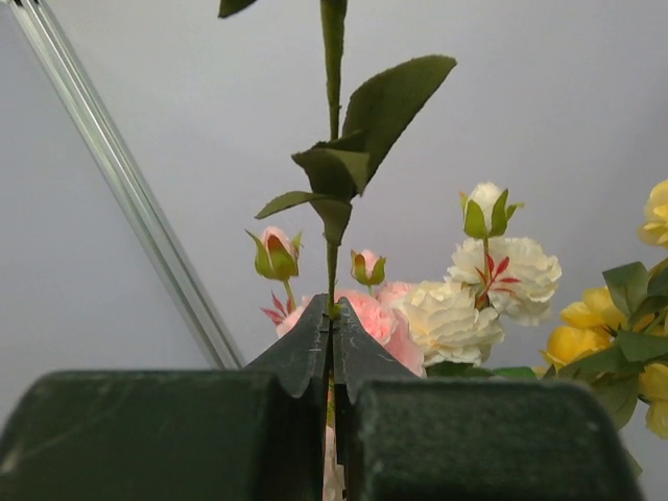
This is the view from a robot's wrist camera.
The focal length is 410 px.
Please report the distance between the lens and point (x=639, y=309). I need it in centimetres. 22.6 cm
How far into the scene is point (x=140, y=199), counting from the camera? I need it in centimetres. 52.5 cm
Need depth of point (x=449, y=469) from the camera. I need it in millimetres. 30 mm
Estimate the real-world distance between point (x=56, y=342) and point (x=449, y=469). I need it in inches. 16.8 in
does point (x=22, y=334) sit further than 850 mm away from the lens no
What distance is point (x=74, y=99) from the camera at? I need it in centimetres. 51.5 cm
